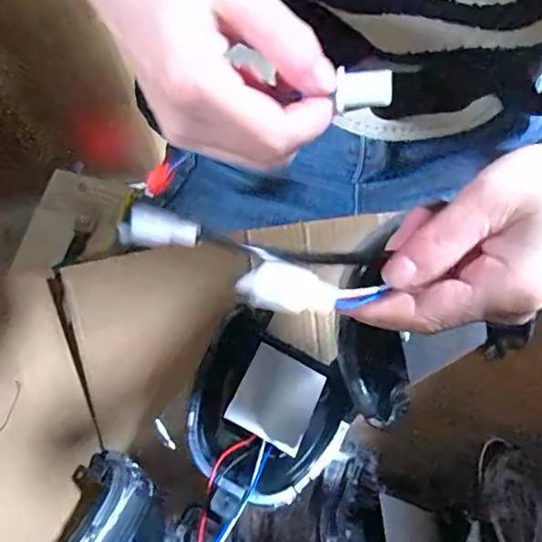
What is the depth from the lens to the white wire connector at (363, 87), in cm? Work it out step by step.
Edges: (335, 92), (392, 92)
Real size parallel to the image plane: about 2.2 cm
Apparent size = 392 - 335 = 57 px
Focal length: about 540 px
Distance = focal length * real size / apparent size = 540 * 2.2 / 57 = 20.8 cm
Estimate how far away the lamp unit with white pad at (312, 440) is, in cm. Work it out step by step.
Edges: (300, 350), (217, 489)
Real size parallel to the image plane: about 12.7 cm
Apparent size = sqrt((300 - 217)^2 + (489 - 350)^2) = 162 px
Distance = focal length * real size / apparent size = 540 * 12.7 / 162 = 42.3 cm
